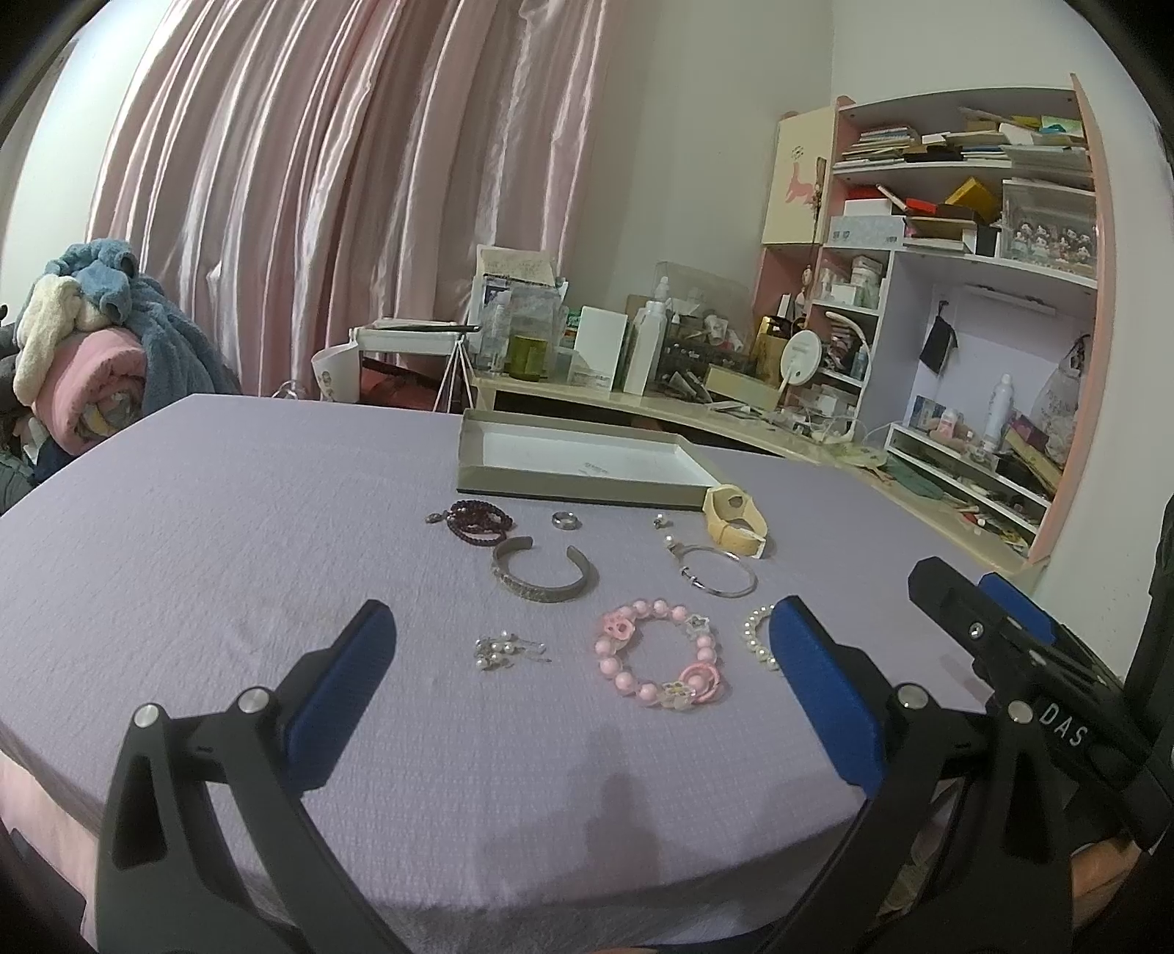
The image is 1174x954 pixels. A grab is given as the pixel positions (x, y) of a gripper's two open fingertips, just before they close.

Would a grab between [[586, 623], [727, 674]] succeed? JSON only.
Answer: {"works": true}

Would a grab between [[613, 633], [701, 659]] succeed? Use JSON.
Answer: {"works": false, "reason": "too_narrow"}

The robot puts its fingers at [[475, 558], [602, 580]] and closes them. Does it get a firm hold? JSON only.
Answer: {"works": true}

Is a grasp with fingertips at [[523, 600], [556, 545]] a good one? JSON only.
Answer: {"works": true}

